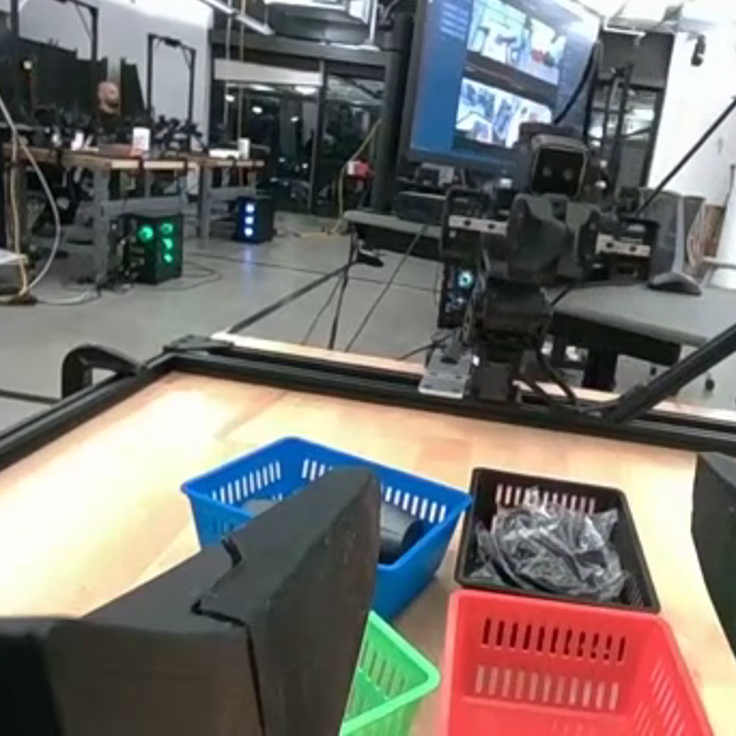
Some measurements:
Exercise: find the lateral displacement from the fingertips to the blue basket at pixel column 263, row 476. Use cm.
15.7 cm left
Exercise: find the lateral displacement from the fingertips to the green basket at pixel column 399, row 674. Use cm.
4.2 cm left
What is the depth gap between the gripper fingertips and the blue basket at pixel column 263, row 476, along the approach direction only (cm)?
33.7 cm
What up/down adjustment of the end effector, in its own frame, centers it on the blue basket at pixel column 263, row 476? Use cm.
19.3 cm down
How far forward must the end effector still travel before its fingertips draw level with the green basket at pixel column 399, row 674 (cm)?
14.5 cm
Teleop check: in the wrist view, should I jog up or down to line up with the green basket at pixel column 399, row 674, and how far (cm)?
18.3 cm down
